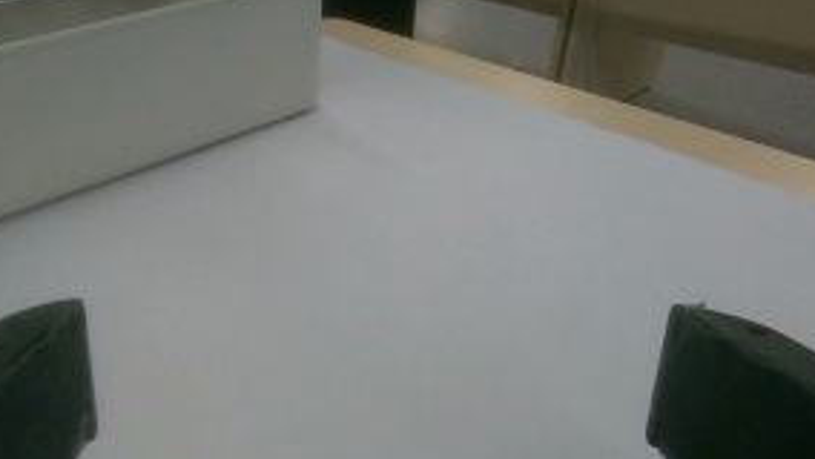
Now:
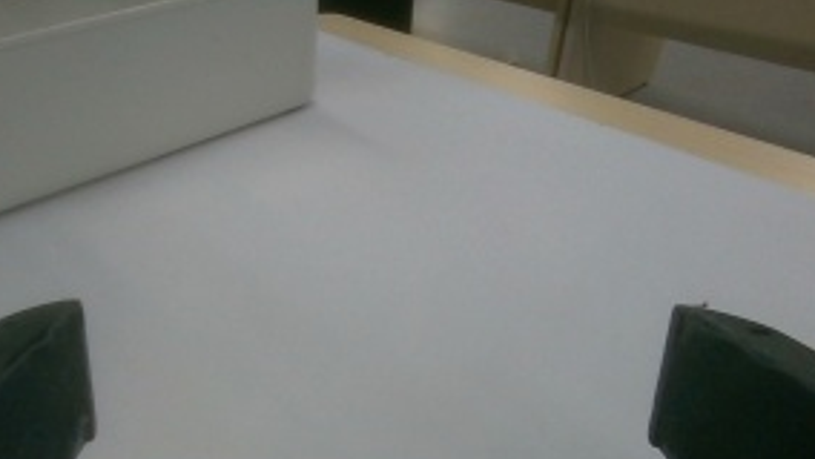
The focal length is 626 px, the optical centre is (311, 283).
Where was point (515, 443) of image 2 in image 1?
[518, 446]
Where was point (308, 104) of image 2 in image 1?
[313, 109]
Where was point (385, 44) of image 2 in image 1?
[389, 49]
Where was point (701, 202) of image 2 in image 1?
[704, 206]
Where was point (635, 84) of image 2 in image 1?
[638, 89]
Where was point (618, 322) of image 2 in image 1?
[621, 326]
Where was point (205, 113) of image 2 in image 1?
[209, 117]
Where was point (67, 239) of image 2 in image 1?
[72, 243]
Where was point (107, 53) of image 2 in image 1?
[113, 58]
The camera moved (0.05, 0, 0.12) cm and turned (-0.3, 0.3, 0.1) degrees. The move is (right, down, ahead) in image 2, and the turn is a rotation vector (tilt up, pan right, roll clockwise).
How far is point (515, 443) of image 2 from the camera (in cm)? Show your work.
Same point in image 1: (518, 446)
Lens distortion: small
Corrected for the turn = (518, 446) rotated by (0.3, -0.3, -0.1) degrees = (514, 442)
Shift in x = 514 − 515 = -1 px, too small to triangulate
Depth by eye ≈ 22.5 cm
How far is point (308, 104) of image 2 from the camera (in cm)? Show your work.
Same point in image 1: (313, 109)
Lens distortion: small
Corrected for the turn = (313, 109) rotated by (0.3, -0.3, -0.1) degrees = (309, 105)
Shift in x = 309 − 308 = 1 px, too small to triangulate
Depth by eye ≈ 46.1 cm
